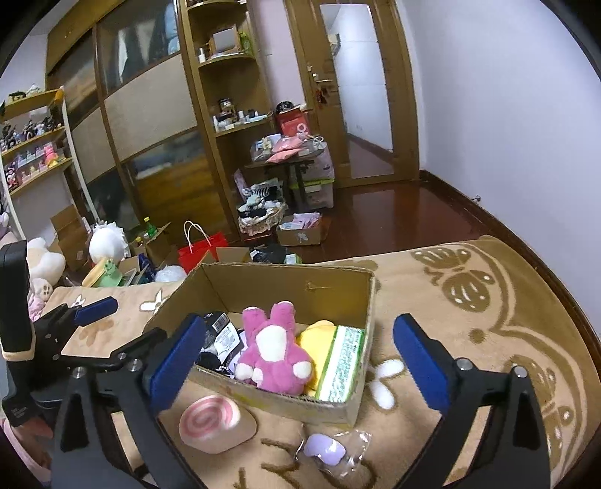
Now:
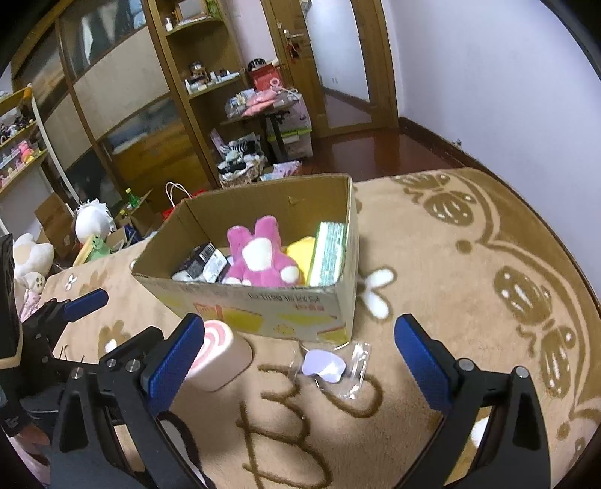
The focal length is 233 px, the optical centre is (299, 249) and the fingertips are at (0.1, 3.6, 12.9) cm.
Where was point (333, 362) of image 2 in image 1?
[334, 447]
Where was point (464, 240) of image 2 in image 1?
[478, 328]
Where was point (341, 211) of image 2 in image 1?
[360, 309]
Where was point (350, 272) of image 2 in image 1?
[362, 377]
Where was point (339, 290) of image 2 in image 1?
[349, 405]
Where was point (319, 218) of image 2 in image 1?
[337, 309]
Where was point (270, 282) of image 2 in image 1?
[282, 375]
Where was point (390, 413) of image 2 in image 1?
out of view
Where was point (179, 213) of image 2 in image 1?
[195, 278]
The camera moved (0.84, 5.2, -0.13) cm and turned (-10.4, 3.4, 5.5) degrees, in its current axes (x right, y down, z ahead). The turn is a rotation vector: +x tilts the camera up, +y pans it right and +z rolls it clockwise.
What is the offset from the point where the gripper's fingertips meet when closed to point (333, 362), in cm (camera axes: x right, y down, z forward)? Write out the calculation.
In image 1: (334, 447)
Lens distortion: too large to triangulate
Estimated depth ≈ 20.1 cm
Right of the camera ≈ 3.2 cm
Down from the camera ≈ 10.7 cm
From the fingertips = (right, down, depth) - fingertips = (3.2, 10.7, 20.1) - (0.1, 3.6, 12.9) = (3.1, 7.1, 7.2) cm
Would the fingertips close on that exact spot? no
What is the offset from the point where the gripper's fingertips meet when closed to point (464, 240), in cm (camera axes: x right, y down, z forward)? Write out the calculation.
In image 1: (478, 328)
Lens distortion: too large to triangulate
Estimated depth ≈ 26.0 cm
Right of the camera ≈ 22.6 cm
Down from the camera ≈ -1.3 cm
From the fingertips = (right, down, depth) - fingertips = (22.6, -1.3, 26.0) - (0.1, 3.6, 12.9) = (22.5, -4.9, 13.1) cm
Would the fingertips close on that exact spot? no
